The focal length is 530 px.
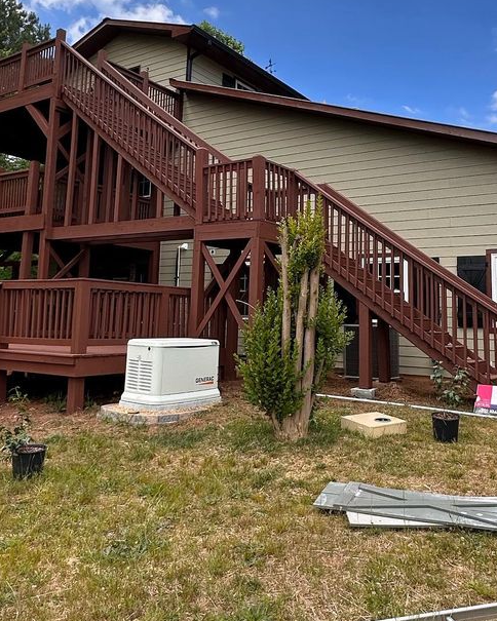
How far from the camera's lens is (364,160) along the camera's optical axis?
9804 millimetres

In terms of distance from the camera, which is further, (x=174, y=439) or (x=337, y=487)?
(x=174, y=439)

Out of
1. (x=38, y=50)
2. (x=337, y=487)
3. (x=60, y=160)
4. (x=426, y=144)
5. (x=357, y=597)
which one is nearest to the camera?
(x=357, y=597)

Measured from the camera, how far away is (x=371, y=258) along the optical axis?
8.16m

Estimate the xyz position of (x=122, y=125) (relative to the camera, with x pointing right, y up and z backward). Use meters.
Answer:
(-2.35, 3.46, -9.65)

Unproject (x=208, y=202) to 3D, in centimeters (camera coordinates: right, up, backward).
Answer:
(-63, 174, -840)

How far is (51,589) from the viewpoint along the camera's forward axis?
2.93 m

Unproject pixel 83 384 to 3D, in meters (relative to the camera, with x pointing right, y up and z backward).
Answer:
(-2.20, -0.95, -7.40)

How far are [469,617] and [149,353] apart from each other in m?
4.76

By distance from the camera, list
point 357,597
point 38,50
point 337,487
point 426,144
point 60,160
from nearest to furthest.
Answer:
point 357,597 → point 337,487 → point 426,144 → point 38,50 → point 60,160

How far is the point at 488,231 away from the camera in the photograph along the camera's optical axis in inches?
343

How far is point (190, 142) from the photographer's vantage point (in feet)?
28.4

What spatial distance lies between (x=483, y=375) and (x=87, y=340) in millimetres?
5154

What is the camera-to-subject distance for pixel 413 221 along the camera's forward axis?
939 centimetres

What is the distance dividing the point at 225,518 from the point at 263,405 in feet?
5.90

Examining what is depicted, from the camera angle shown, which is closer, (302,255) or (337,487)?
(337,487)

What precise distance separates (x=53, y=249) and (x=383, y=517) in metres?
9.28

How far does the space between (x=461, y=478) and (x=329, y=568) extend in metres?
1.84

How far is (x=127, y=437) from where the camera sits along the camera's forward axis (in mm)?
5925

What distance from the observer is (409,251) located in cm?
711

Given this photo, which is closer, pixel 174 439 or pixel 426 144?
pixel 174 439

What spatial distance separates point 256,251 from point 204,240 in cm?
104

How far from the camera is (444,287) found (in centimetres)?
698
